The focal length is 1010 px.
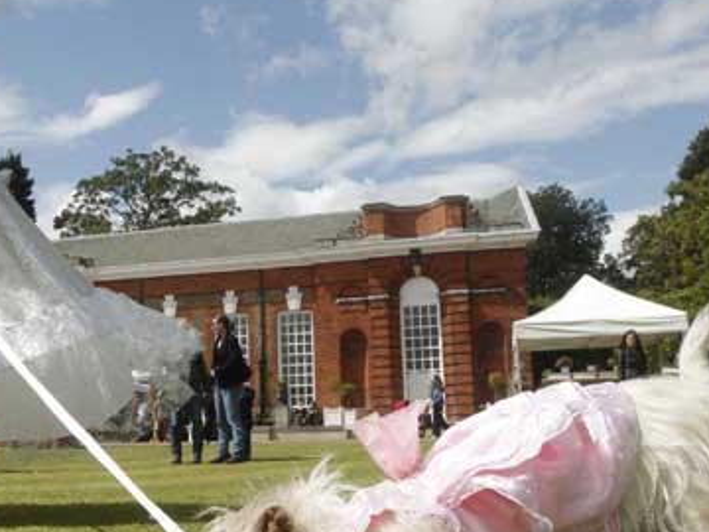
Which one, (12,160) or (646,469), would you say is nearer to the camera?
(646,469)

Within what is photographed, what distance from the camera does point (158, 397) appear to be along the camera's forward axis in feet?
18.5

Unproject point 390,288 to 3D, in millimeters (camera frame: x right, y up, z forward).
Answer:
(1373, -861, 38411)

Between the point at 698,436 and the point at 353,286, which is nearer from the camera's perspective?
the point at 698,436

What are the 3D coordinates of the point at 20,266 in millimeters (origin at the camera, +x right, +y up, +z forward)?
(-1794, -6, 5353)

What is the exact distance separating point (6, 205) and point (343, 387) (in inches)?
1314

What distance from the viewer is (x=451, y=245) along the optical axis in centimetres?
3752

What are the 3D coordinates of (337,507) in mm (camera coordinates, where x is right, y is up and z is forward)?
(-44, -618, 2588)

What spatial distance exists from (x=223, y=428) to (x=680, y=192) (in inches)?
1266

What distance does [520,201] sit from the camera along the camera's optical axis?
39876mm

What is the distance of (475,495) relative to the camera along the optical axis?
2.46m

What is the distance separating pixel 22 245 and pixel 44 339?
61 centimetres

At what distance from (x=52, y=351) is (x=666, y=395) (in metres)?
3.26

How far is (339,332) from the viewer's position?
3919 cm

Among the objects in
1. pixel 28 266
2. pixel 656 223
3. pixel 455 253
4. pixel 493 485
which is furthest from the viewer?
pixel 656 223

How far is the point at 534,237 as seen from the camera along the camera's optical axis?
37.2 meters

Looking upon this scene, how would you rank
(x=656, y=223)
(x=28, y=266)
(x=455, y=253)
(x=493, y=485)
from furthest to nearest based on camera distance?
(x=656, y=223) > (x=455, y=253) > (x=28, y=266) > (x=493, y=485)

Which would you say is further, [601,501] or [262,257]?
[262,257]

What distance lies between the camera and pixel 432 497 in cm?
245

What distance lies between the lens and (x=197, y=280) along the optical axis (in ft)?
136

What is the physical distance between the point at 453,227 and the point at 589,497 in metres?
35.6

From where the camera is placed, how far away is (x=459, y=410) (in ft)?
120

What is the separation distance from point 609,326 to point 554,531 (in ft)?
50.2
